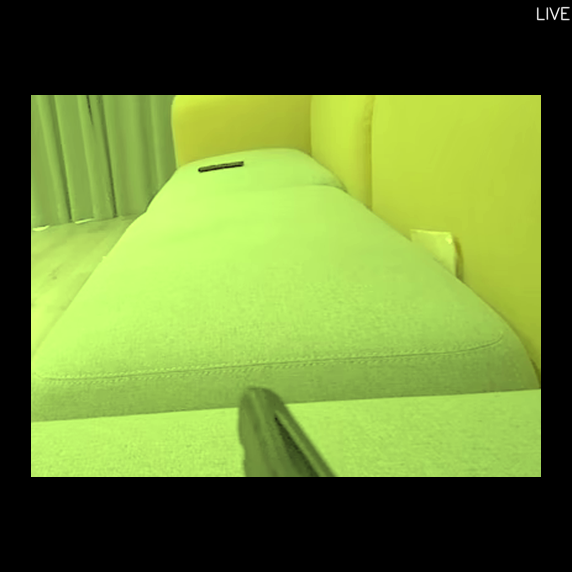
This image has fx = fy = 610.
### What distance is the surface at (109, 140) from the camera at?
12.2ft

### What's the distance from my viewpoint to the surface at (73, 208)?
12.5ft

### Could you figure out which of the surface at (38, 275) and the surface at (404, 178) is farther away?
the surface at (38, 275)

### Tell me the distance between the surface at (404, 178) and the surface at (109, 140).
9.2ft

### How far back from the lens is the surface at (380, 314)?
2.4ft

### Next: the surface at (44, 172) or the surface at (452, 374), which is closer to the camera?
the surface at (452, 374)

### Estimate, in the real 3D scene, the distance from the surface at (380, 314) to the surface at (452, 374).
0.3ft

